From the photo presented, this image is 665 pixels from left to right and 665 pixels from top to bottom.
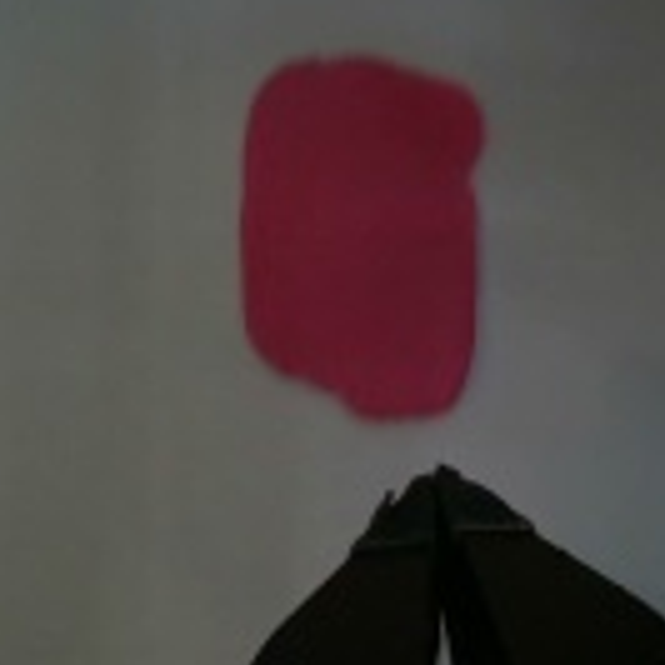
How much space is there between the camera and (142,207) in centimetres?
28.6

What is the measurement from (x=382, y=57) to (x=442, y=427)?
0.323 feet

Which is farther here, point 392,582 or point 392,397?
point 392,397

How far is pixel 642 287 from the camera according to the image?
26.8 cm

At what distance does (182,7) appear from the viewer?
0.933 feet

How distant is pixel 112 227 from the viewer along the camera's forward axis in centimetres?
28.7

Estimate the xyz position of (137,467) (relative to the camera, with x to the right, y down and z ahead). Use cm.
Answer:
(-7.0, 3.7, 28.6)

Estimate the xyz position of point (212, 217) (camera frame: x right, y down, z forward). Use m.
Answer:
(-0.042, -0.030, 0.283)

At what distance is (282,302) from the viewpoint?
0.28 metres

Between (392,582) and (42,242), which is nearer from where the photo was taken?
(392,582)

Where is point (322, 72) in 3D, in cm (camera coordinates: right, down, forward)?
(-0.3, -6.7, 27.9)

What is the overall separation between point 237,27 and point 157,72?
0.100ft

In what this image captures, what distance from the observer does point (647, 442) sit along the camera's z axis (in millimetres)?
267

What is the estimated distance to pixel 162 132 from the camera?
285 mm

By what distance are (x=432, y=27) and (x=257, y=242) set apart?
0.270 feet

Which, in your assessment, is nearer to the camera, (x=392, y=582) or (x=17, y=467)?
(x=392, y=582)

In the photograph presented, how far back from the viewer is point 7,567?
291mm

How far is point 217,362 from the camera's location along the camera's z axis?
0.28 meters

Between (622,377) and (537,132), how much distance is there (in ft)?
0.23

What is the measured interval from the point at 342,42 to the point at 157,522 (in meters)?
0.14

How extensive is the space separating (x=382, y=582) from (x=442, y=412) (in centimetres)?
17.8
